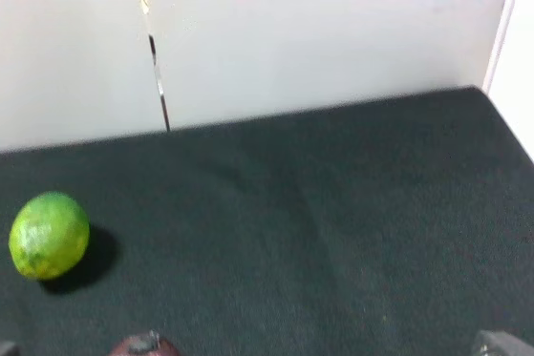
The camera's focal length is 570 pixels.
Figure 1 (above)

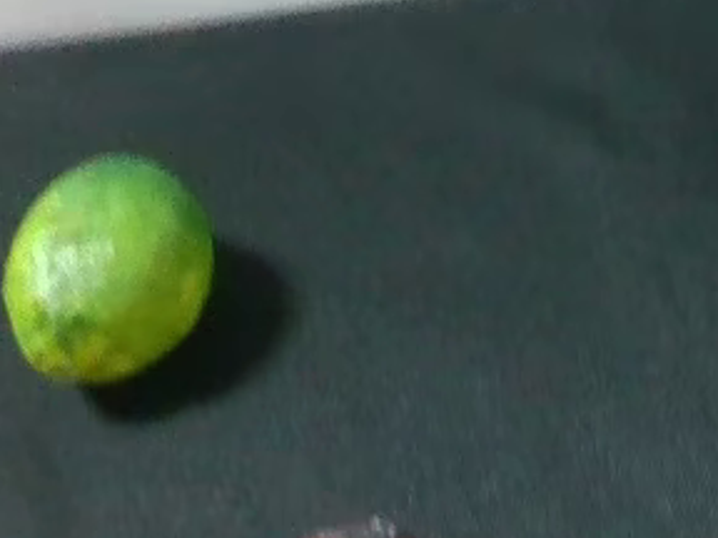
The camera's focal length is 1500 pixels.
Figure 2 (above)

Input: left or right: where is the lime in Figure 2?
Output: Left.
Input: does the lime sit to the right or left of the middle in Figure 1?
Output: Left.
